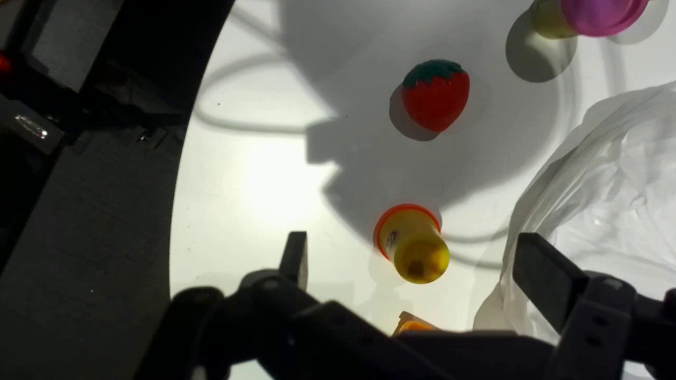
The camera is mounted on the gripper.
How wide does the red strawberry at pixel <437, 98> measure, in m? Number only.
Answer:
0.046
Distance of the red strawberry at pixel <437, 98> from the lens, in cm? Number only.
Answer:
25.5
